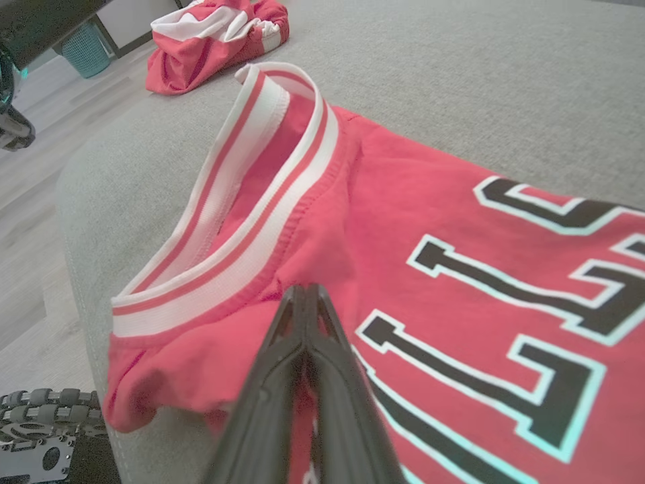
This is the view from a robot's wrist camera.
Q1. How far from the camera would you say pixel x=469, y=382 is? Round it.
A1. 0.10 m

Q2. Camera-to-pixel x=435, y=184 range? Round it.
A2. 0.14 m

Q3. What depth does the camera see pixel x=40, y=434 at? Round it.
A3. 0.36 m

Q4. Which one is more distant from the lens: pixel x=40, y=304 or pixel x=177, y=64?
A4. Pixel x=40, y=304

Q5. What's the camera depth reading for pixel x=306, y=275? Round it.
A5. 0.12 m

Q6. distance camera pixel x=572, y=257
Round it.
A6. 0.11 m

